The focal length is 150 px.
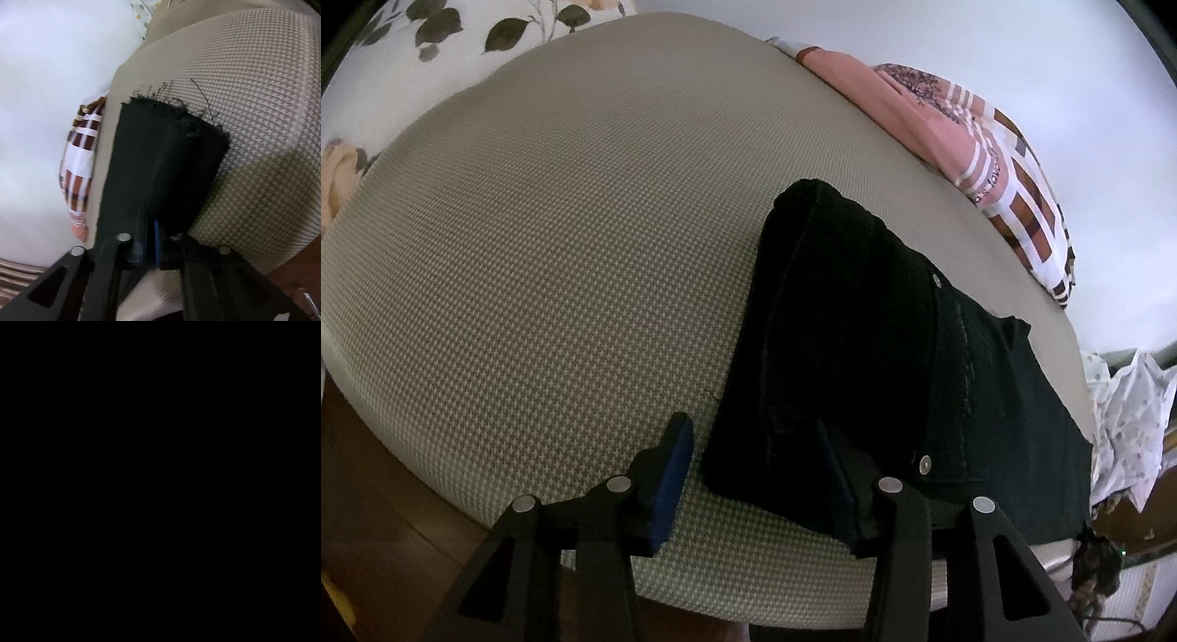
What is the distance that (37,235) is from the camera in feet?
2.391

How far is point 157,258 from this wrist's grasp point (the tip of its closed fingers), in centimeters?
6.3

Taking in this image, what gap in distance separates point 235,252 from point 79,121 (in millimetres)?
646

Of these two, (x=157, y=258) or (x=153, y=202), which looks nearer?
(x=157, y=258)

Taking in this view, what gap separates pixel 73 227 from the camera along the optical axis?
0.591 metres

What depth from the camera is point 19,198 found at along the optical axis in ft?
1.939

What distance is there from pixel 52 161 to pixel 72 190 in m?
0.245

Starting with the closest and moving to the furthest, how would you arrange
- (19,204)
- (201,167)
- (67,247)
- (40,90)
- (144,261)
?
(144,261) < (201,167) < (40,90) < (19,204) < (67,247)

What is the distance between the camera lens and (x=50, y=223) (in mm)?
750

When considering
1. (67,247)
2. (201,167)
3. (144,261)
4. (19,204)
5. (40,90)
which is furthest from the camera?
(67,247)

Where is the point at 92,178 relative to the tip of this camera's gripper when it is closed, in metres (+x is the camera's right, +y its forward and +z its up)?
(-0.250, 0.406, -0.025)

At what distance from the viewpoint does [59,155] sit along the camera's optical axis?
625 mm

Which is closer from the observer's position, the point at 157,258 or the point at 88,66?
the point at 157,258

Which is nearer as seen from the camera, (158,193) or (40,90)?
(158,193)

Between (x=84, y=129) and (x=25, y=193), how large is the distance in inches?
22.79

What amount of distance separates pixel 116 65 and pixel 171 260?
0.708m

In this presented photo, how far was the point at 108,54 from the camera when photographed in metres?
0.517

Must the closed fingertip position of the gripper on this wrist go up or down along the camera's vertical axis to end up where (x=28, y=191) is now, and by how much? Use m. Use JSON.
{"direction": "down", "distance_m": 0.124}

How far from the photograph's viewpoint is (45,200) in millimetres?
679

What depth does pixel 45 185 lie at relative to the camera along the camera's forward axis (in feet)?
2.129

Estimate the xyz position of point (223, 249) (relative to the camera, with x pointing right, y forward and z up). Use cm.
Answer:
(3.4, 6.6, -4.6)

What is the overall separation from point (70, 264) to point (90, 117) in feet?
1.754

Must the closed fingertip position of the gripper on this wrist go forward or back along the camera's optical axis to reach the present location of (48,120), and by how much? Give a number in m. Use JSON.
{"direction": "forward", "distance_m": 0.408}

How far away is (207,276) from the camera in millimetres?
48

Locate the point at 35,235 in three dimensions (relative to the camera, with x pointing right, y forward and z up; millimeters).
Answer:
(-899, 725, -540)

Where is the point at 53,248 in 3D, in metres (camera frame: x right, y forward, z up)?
(-0.842, 0.844, -0.701)

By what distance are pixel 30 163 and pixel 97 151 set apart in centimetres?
43.8
